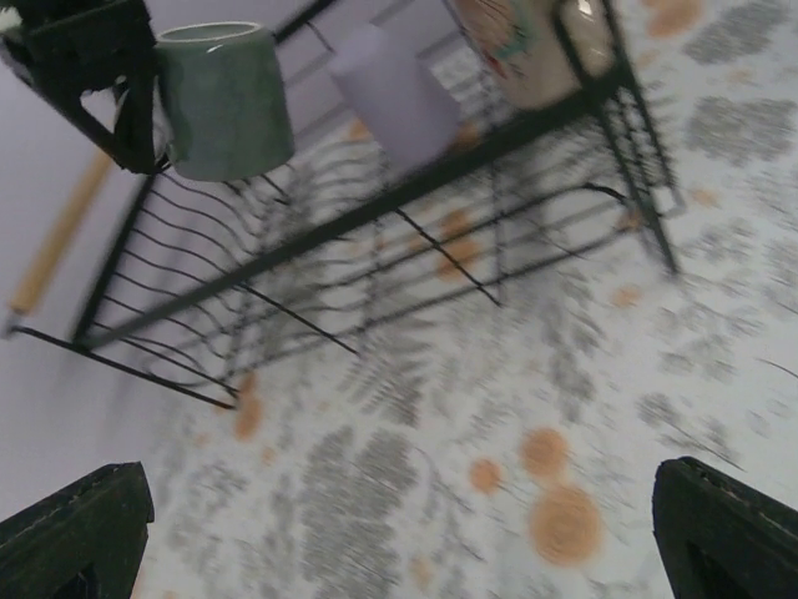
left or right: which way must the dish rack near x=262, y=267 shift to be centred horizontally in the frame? Right.
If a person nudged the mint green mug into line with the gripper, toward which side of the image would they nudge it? Right.
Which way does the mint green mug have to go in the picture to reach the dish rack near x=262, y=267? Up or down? Down.
